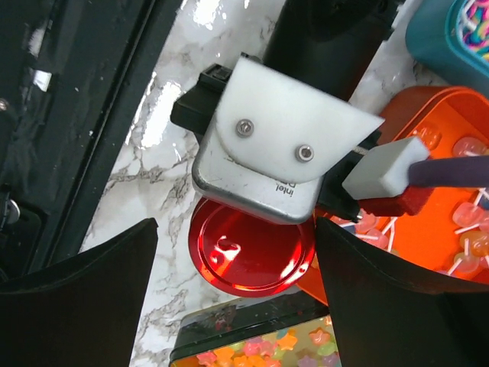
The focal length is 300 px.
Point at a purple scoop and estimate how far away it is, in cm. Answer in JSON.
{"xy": [467, 171], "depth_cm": 6.5}
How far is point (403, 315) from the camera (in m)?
0.065
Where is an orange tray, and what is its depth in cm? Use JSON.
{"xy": [454, 110], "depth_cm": 24.1}
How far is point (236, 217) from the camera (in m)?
0.138
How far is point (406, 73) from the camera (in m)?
0.236
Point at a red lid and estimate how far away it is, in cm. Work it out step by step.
Pixel: (250, 256)
Edge pixels: (189, 241), (309, 263)
Apparent size = sqrt((309 - 189)^2 + (263 - 241)^2) = 122 px
True size ≈ 5.9 cm
Distance from the camera = focal length * true size / apparent size = 300 * 5.9 / 122 = 14.5 cm
